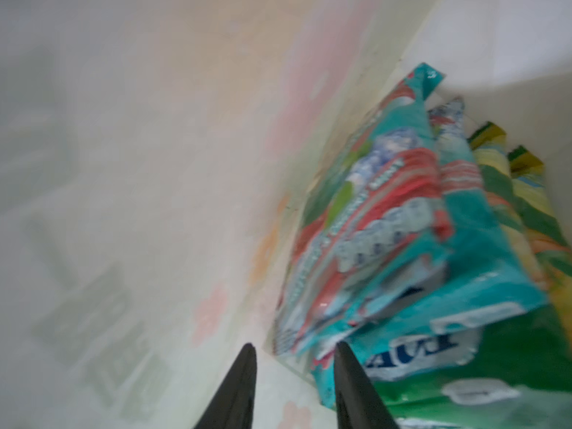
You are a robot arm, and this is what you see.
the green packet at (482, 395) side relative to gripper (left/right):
right
